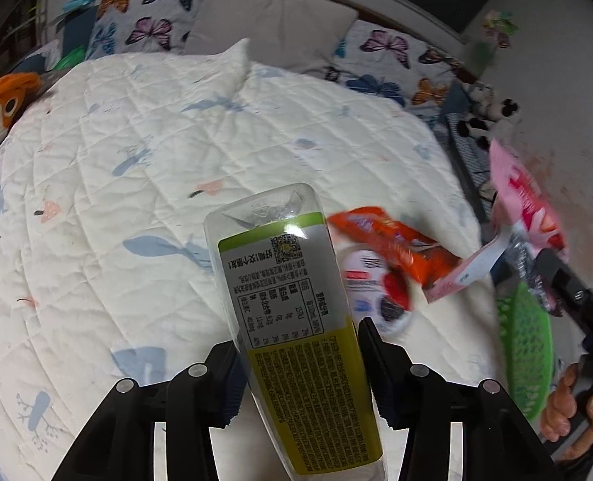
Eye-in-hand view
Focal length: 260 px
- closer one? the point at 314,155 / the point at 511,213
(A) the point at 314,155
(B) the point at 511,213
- B
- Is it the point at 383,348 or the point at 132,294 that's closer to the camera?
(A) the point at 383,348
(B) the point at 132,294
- A
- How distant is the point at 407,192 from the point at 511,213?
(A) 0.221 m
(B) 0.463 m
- A
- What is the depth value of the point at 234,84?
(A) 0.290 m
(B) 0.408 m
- A
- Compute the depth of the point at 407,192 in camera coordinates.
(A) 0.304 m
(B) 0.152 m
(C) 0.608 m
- A
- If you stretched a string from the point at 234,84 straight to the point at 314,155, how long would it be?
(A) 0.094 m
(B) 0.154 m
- B
